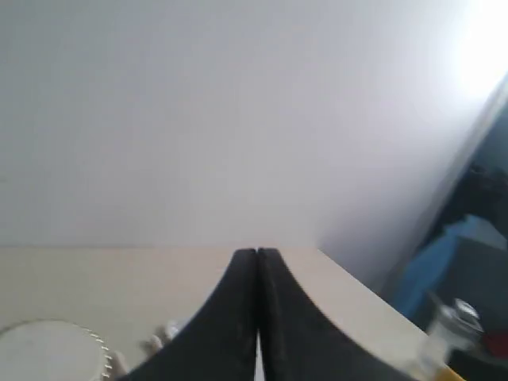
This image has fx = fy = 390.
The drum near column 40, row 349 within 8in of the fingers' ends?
no
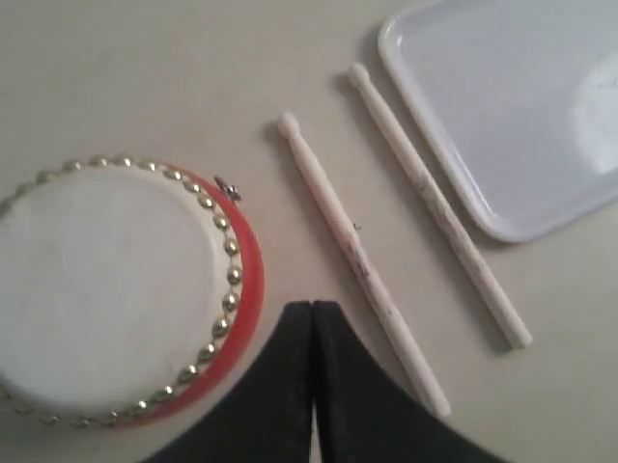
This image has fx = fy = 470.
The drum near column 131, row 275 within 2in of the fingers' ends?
no
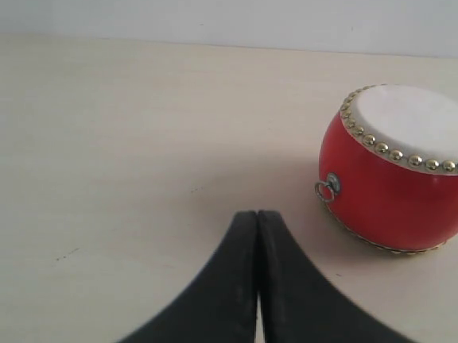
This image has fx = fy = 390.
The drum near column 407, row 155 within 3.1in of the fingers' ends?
no
